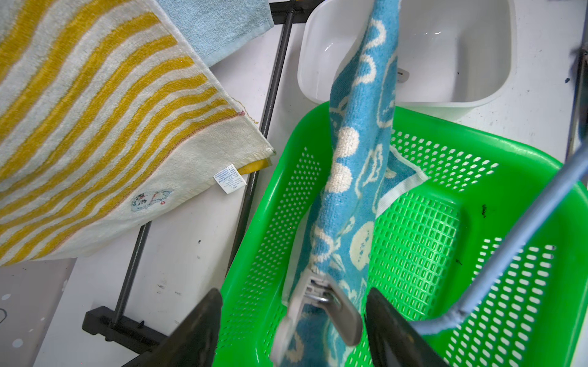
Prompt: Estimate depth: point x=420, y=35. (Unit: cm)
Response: 31.4 cm

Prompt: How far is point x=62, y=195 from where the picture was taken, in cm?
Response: 18.7 cm

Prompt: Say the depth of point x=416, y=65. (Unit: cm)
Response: 30.9 cm

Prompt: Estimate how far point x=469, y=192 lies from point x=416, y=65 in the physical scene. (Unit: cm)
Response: 18.7 cm

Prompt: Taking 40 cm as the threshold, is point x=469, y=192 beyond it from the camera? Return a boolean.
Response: false

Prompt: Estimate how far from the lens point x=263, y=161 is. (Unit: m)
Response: 0.312 m

